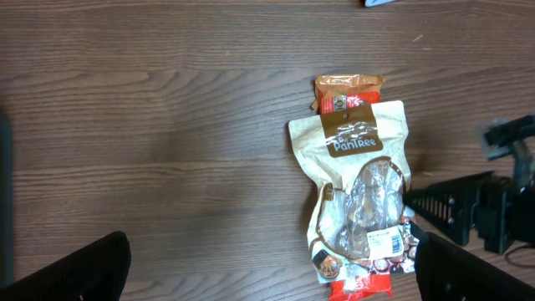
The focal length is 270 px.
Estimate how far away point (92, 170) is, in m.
0.360
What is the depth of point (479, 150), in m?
0.427
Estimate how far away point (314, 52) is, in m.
0.391
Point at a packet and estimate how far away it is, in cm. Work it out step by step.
Pixel: (348, 142)
Edges: (345, 110), (372, 273)
Apparent size = √((372 − 345)² + (273 − 110)²) = 165 px
Physical size ≈ 22.9 cm
Distance = focal length × physical size ÷ apparent size = 270 × 22.9 ÷ 165 = 37.5 cm
